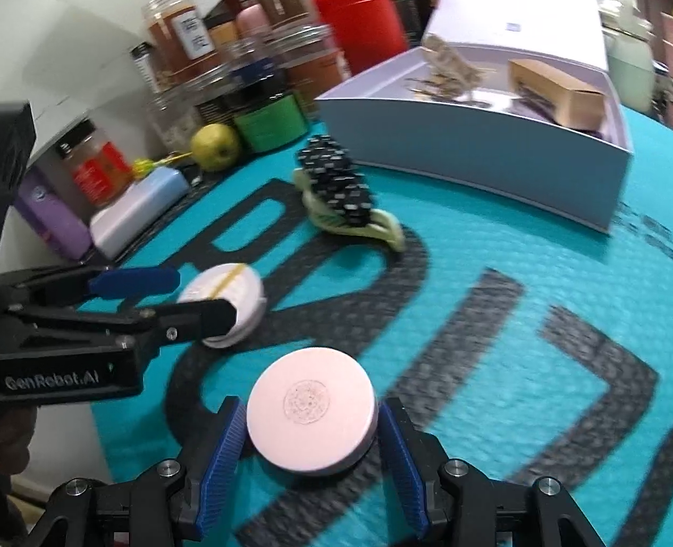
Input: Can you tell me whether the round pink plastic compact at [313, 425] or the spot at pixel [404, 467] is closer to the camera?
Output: the spot at pixel [404, 467]
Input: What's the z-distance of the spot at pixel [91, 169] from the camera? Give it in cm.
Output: 29 cm
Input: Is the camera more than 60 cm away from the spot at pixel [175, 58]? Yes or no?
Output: no
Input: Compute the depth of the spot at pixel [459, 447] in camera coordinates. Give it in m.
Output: 0.10 m
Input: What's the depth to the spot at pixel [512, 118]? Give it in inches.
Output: 6 in
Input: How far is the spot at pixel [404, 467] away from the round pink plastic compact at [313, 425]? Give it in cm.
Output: 4 cm
